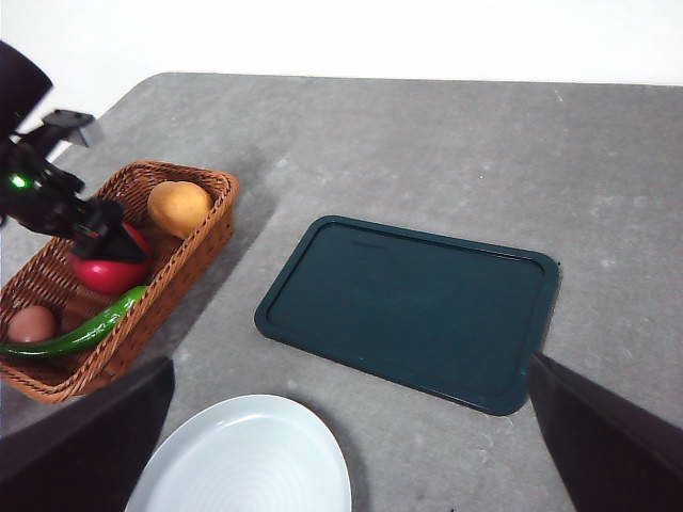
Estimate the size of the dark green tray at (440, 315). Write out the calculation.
Physical size ≈ 26.9 cm
Edge pixels: (289, 258), (542, 342)
Size in the image = √((542 - 289)² + (342 - 258)²) = 267 px
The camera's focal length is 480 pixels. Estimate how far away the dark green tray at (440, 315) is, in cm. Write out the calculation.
Depth = focal length × physical size / size in the image = 480 × 26.9 / 267 = 48.4 cm
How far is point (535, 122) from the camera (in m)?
0.587
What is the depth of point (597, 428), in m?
0.092
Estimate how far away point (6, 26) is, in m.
1.030
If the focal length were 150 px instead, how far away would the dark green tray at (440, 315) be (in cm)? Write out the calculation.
Depth = focal length × physical size / size in the image = 150 × 26.9 / 267 = 15.1 cm
